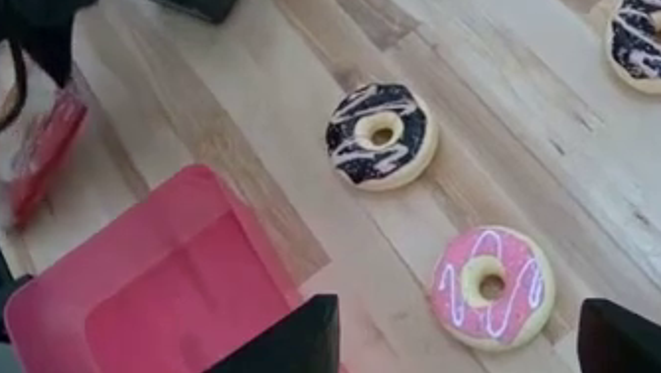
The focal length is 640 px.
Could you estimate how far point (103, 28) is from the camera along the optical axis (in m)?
0.642

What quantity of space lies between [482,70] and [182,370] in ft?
1.065

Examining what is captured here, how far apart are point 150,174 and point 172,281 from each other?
100 millimetres

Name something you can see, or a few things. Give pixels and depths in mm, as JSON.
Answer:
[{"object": "pink donut", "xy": [488, 285], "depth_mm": 421}, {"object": "packet", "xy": [42, 154], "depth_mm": 596}]

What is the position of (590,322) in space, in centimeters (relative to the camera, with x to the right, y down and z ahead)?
(4.1, 2.2, 9.7)

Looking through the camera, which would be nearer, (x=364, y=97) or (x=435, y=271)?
(x=435, y=271)

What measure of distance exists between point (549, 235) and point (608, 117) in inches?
3.87

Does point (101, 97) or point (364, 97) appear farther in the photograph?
point (101, 97)

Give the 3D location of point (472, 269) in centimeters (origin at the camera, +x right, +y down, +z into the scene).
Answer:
(9.5, 5.5, 41.7)

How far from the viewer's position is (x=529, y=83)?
1.562ft

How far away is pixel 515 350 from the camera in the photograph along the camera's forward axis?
0.416 metres

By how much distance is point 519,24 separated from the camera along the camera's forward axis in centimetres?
49.6

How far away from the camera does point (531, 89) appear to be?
474mm

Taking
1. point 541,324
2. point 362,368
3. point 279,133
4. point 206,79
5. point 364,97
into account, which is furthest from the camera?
point 206,79

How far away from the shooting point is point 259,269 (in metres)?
0.500

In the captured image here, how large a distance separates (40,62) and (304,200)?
0.709 ft

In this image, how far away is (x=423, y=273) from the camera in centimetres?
45.6

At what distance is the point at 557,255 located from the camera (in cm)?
42.7
